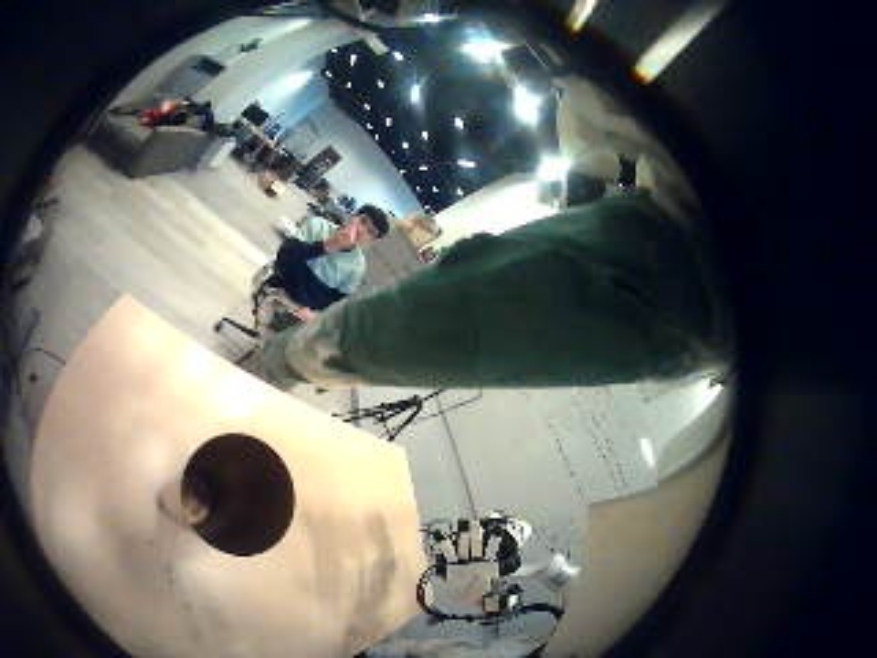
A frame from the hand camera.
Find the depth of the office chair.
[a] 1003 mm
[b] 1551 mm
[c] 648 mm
a
